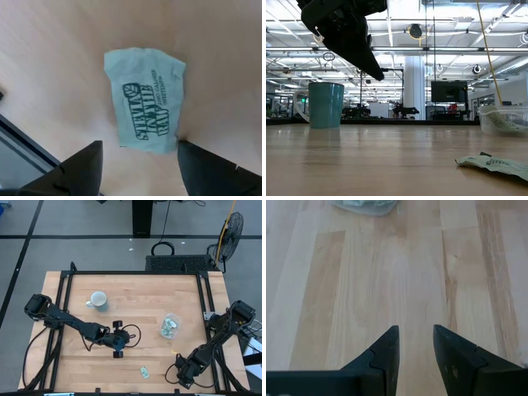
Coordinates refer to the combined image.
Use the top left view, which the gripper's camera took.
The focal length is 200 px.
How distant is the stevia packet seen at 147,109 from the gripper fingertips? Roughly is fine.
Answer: 3 centimetres
